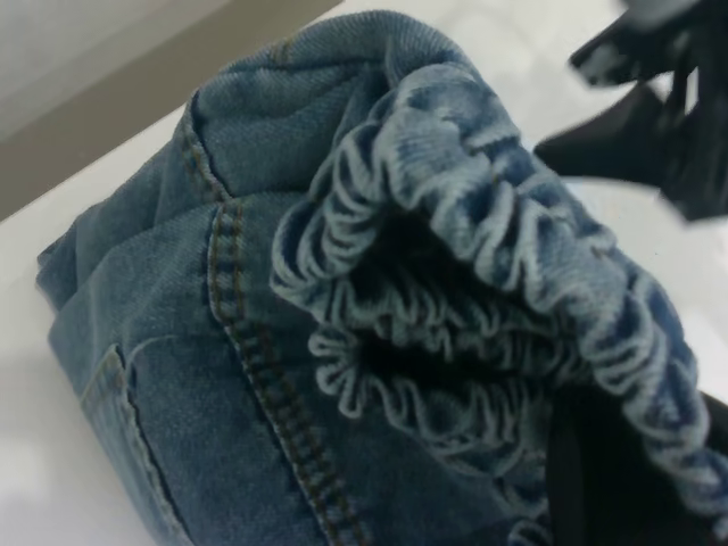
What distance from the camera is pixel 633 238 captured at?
0.448 meters

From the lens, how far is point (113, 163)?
1.080ft

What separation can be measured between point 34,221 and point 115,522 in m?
0.134

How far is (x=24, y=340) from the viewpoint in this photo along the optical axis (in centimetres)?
29.4

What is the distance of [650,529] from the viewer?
0.273ft

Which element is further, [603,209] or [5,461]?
[603,209]

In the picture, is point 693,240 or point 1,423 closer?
point 1,423

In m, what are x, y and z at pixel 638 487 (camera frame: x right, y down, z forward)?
(0.035, 0.027, 0.093)

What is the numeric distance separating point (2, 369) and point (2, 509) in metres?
0.055

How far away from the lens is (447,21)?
436 mm

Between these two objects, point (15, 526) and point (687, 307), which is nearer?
point (15, 526)

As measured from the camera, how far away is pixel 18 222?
1.005ft

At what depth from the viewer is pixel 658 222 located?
0.460 metres

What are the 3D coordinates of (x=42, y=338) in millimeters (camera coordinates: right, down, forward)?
(-139, 24, 297)

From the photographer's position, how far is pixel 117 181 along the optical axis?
328 millimetres

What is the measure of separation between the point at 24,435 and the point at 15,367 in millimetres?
28

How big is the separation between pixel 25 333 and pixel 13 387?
23 mm

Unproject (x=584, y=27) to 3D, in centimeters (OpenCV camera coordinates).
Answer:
(14.4, -17.3, 47.9)

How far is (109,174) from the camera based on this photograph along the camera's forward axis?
327 mm

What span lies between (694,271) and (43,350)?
0.387 metres

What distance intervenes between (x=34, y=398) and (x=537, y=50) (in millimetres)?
357
